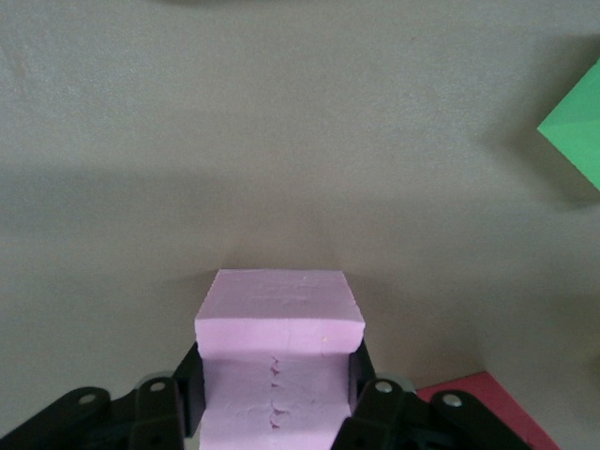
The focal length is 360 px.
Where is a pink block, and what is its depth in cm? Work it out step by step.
Position in the image: (277, 332)
Edge pixels: (203, 360), (347, 360)
Size in the image = 347 - 203 = 144 px
Real size: about 5.4 cm
Distance = focal length * real size / size in the image = 360 * 5.4 / 144 = 13.5 cm
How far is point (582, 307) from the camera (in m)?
0.202
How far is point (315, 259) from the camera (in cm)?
18.6
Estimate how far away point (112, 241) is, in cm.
17.8
